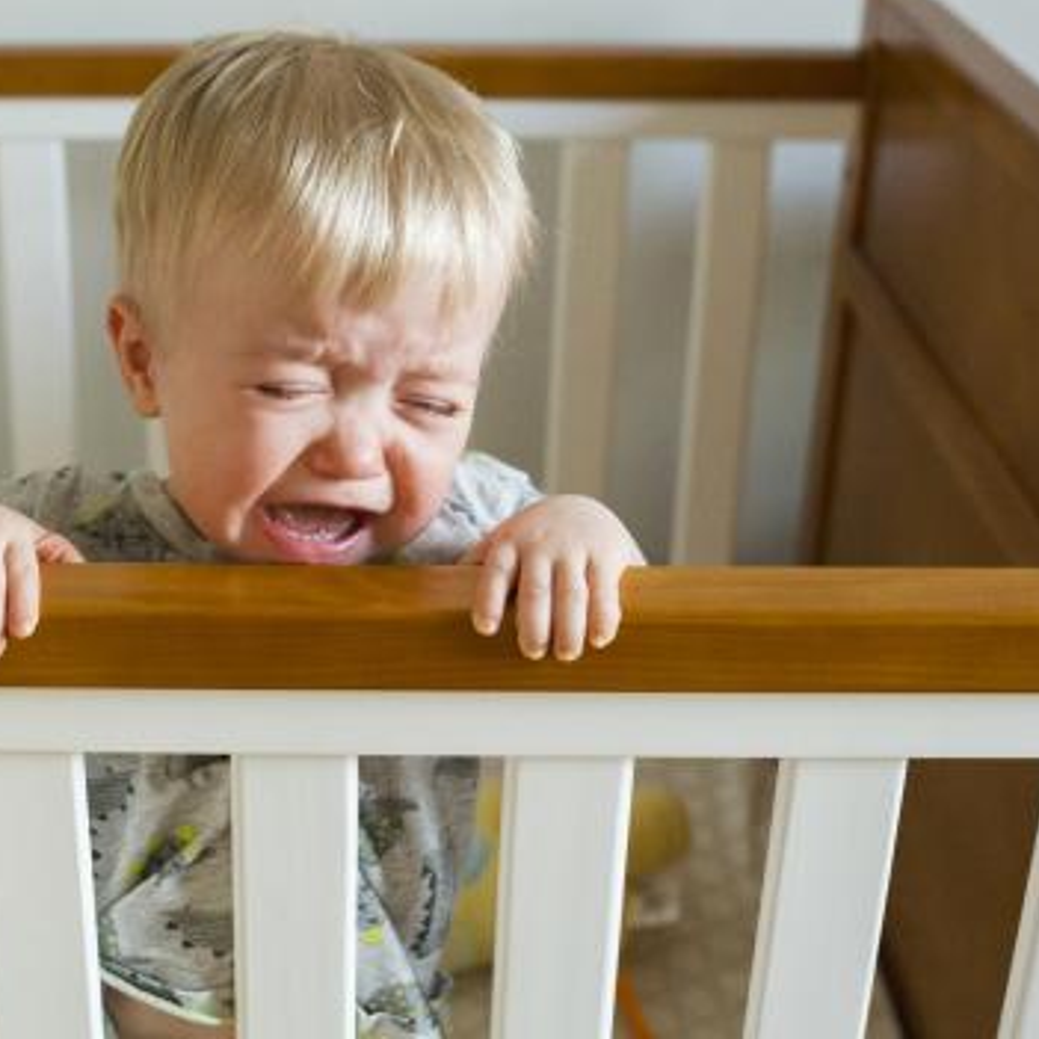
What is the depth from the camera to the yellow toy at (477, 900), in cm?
123.3
